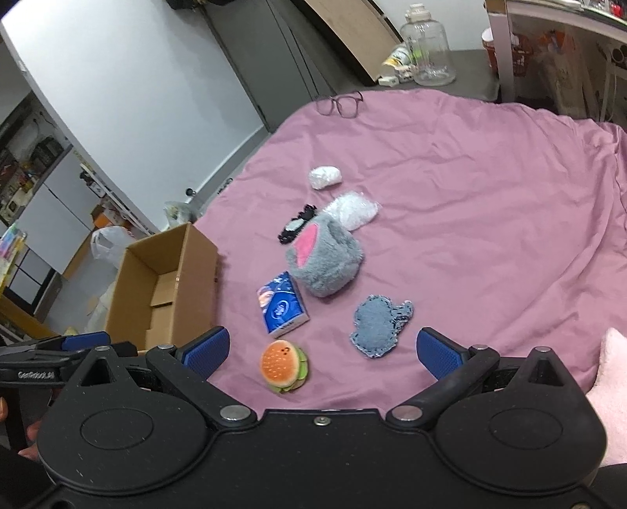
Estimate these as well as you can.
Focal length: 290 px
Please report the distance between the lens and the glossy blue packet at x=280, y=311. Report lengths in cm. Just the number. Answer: 34.4
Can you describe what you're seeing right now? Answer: I see a bed with a pink sheet and several small things scattered on it, including soft toys, a blue packet and a pair of glasses, with an open cardboard box beside it and my gripper in front.
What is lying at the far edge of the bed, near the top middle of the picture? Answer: A pair of glasses
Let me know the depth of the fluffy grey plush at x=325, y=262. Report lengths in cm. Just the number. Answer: 31.2
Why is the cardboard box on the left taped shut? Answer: It isn't; the box is open.
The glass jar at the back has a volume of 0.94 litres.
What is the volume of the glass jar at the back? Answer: The glass jar has a volume of 0.94 litres.
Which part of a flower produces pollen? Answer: The anther, part of the stamen
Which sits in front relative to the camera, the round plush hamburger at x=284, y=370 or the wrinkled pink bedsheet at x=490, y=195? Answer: round plush hamburger
